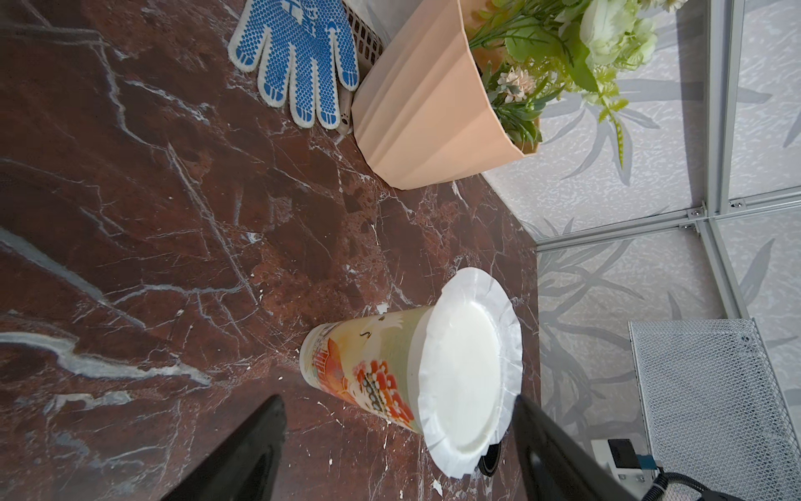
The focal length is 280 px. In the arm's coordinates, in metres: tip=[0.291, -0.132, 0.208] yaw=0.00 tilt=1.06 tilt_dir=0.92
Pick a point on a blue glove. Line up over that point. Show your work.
Blue glove: at (301, 30)
Spot straight below the gripper: (218, 370)
Error right in the image ≈ 0.025 m
Error up in the image ≈ 0.352 m
Image right, in the arm's axes = (cos(yaw), sin(yaw)) = (cos(0.00), sin(0.00)) = (1.000, 0.000)
Image up, in the arm's axes = (-sin(yaw), cos(yaw)) = (0.000, 1.000)
Move = error right × image right + error up × image up = 0.025 × (1.000, 0.000) + 0.352 × (0.000, 1.000) = (0.025, 0.352) m
Goal = tip + move = (0.291, -0.132) + (0.025, 0.352) = (0.316, 0.220) m
Distance to move = √(0.025² + 0.352²) = 0.353 m
Lined up already (within 0.02 m)? 0.353 ≥ 0.02, so no
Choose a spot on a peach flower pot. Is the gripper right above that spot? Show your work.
Peach flower pot: at (429, 134)
Spot straight below the gripper: (218, 370)
Error right in the image ≈ 0.129 m
Error up in the image ≈ 0.216 m
Image right, in the arm's axes = (cos(yaw), sin(yaw)) = (cos(0.00), sin(0.00)) = (1.000, 0.000)
Image up, in the arm's axes = (-sin(yaw), cos(yaw)) = (0.000, 1.000)
Move = error right × image right + error up × image up = 0.129 × (1.000, 0.000) + 0.216 × (0.000, 1.000) = (0.129, 0.216) m
Goal = tip + move = (0.291, -0.132) + (0.129, 0.216) = (0.420, 0.084) m
Distance to move = √(0.129² + 0.216²) = 0.252 m
Lined up (within 0.02 m)? 0.252 ≥ 0.02, so no
